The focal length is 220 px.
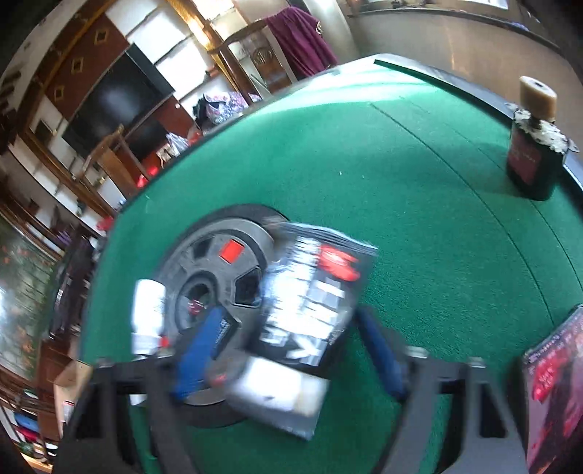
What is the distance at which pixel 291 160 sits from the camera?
0.25 meters

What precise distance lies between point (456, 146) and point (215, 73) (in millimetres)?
2083

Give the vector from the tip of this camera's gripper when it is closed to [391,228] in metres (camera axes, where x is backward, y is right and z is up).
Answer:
(-0.022, 0.073, 0.050)

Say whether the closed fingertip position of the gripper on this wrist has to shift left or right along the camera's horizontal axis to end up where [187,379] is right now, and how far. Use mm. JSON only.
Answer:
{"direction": "left", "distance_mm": 38}

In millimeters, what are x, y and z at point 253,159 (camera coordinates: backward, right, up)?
(-295, -49, 122)

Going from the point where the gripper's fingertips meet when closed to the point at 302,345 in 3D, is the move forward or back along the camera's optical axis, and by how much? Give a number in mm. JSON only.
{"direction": "back", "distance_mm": 29}

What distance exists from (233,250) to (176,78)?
2138 mm

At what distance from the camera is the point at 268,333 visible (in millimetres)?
104

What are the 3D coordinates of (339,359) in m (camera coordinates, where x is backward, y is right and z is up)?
(-0.121, 0.030, -0.067)

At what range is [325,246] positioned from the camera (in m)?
0.12

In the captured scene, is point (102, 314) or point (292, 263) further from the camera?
point (102, 314)

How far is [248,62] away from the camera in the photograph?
140.6 cm

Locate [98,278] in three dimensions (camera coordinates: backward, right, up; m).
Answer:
(-0.402, -0.469, -0.077)

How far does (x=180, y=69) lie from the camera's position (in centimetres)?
134.5

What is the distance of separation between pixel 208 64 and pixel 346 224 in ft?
6.93

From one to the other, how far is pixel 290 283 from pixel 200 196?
25.8cm

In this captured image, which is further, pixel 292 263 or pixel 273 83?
pixel 273 83

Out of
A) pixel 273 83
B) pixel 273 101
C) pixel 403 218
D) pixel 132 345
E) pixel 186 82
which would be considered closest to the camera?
pixel 403 218

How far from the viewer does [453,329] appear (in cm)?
9.8

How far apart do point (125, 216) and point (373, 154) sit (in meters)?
0.62

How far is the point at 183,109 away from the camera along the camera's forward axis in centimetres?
164.1

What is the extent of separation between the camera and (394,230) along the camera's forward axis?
149 millimetres

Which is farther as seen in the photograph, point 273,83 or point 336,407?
point 273,83

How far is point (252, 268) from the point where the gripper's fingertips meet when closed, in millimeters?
70

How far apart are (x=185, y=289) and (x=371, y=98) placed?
34.7cm

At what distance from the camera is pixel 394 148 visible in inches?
7.48

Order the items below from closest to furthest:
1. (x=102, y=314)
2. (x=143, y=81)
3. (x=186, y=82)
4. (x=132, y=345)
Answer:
(x=132, y=345) → (x=102, y=314) → (x=143, y=81) → (x=186, y=82)
